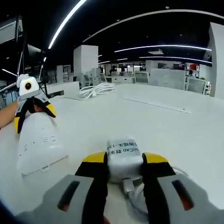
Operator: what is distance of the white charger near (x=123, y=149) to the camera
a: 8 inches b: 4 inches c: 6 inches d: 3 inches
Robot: b
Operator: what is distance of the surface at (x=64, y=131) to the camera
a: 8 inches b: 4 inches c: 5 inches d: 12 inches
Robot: a
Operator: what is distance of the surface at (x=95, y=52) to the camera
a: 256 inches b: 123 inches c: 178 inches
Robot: c
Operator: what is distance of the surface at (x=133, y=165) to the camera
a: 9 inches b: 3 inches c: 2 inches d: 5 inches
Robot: b
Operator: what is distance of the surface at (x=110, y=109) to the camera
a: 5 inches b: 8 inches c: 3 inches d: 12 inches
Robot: d
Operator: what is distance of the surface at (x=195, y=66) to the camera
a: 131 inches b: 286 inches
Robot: a
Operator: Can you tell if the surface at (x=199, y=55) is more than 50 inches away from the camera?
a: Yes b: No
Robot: a
